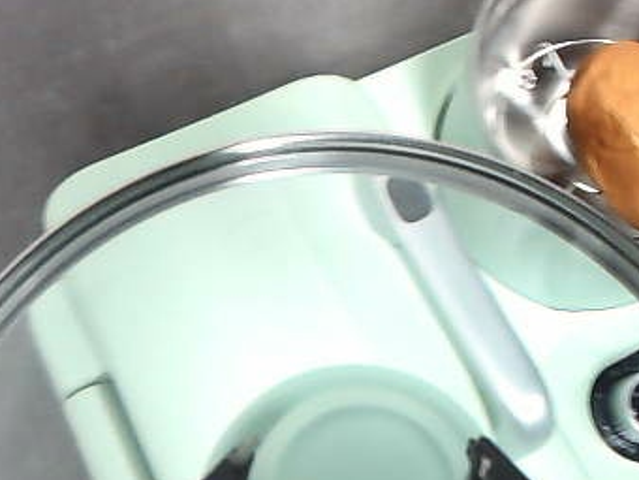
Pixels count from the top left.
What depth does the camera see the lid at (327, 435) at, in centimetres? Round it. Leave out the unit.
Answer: 11
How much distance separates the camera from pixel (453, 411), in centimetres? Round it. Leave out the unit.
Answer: 11
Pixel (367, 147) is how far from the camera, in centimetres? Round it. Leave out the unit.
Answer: 17
